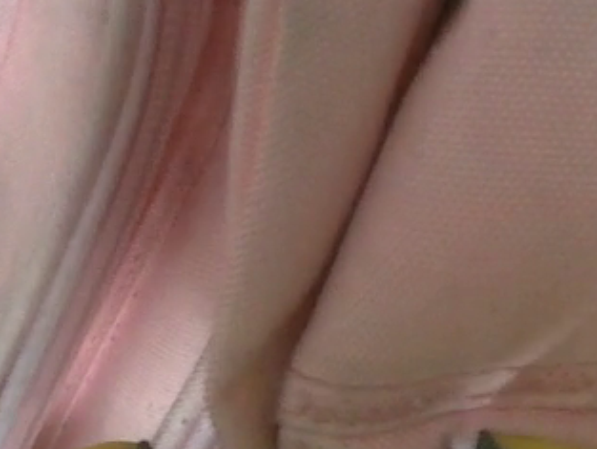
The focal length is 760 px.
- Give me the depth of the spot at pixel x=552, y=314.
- approximately 92 mm
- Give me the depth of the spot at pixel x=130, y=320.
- approximately 138 mm
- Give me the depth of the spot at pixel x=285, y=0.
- approximately 84 mm
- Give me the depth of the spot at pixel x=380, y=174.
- approximately 93 mm
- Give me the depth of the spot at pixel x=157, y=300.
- approximately 135 mm
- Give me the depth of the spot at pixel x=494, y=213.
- approximately 88 mm
